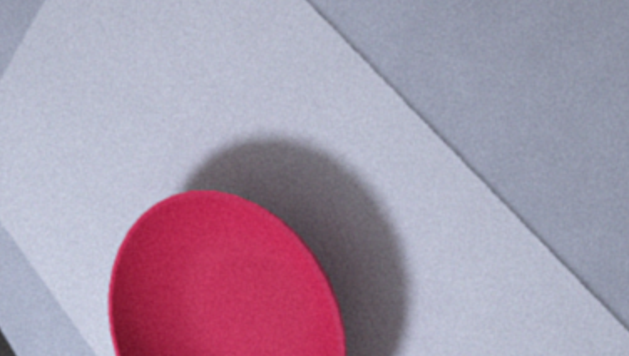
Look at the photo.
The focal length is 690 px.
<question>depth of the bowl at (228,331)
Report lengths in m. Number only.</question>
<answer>0.38</answer>
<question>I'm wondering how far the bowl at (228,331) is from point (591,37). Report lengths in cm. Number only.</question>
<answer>23</answer>
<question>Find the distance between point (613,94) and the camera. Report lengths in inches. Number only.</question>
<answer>11</answer>
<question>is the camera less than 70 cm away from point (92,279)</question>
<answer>Yes.</answer>
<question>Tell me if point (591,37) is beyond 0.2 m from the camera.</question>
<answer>Yes.</answer>
